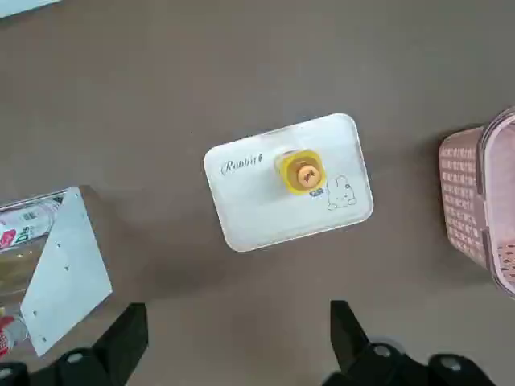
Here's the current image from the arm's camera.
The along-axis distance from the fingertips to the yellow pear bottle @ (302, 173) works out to 262 millimetres.
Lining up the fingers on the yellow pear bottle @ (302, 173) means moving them 65 millimetres right and 52 millimetres up.
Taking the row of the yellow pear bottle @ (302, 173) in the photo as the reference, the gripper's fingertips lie below it.
